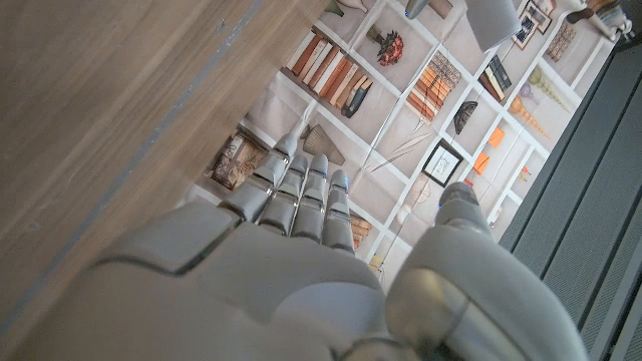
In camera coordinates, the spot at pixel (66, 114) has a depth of 18 centimeters.
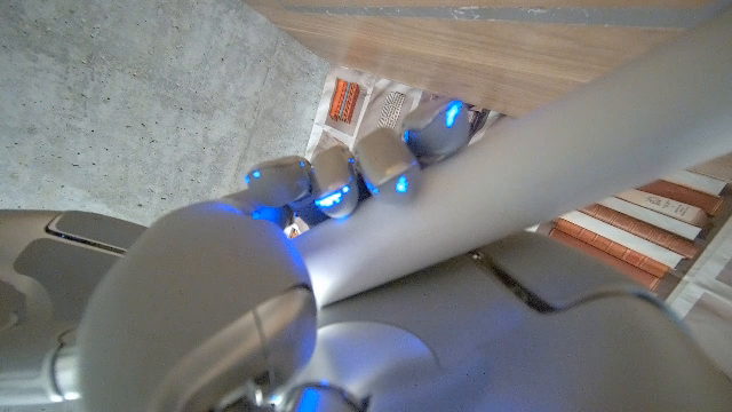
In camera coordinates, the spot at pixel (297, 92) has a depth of 85 centimeters.
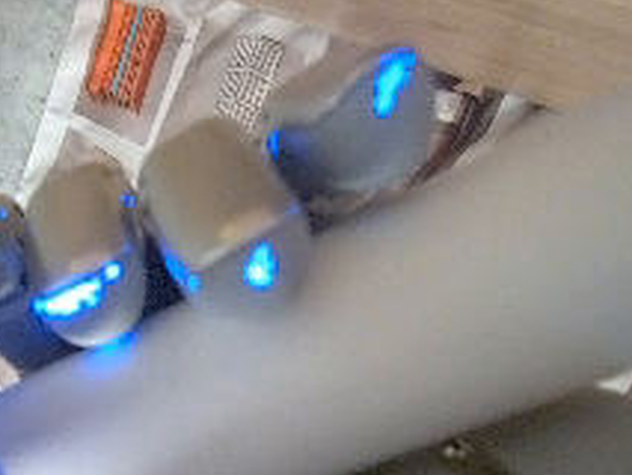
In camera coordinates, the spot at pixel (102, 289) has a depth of 7 centimeters.
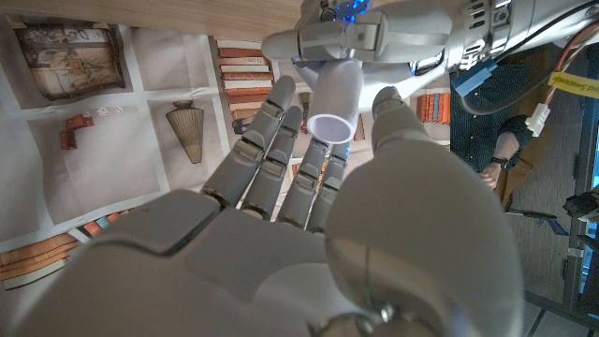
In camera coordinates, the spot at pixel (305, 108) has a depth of 63 centimeters.
